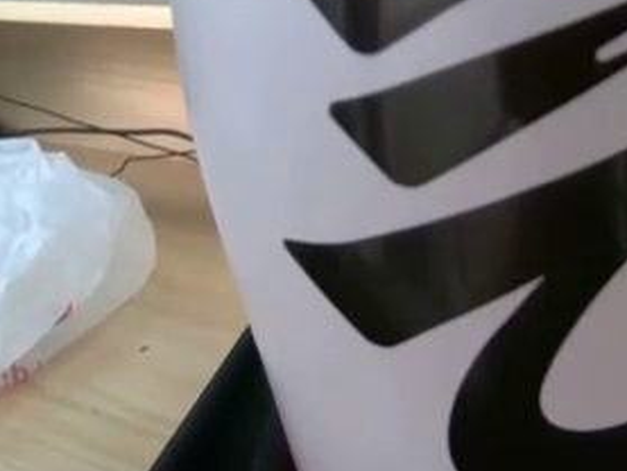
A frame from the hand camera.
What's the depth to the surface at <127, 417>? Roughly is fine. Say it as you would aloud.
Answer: forty-three centimetres
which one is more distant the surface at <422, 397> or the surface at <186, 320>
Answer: the surface at <186, 320>
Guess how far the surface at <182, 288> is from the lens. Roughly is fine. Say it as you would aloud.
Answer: fifty-seven centimetres
